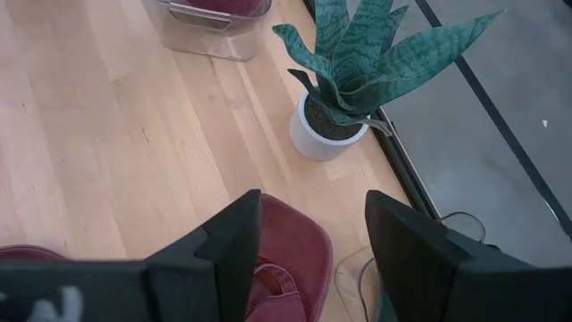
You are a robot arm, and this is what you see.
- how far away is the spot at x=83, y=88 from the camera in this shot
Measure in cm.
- 40.0 cm.
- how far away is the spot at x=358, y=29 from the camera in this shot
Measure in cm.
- 26.8 cm.
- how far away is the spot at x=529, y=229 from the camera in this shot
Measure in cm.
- 143.7 cm.
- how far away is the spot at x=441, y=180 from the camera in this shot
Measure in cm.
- 142.9 cm.
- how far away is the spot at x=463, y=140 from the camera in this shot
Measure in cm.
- 152.1 cm.
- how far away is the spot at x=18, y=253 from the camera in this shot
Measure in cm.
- 30.3 cm.
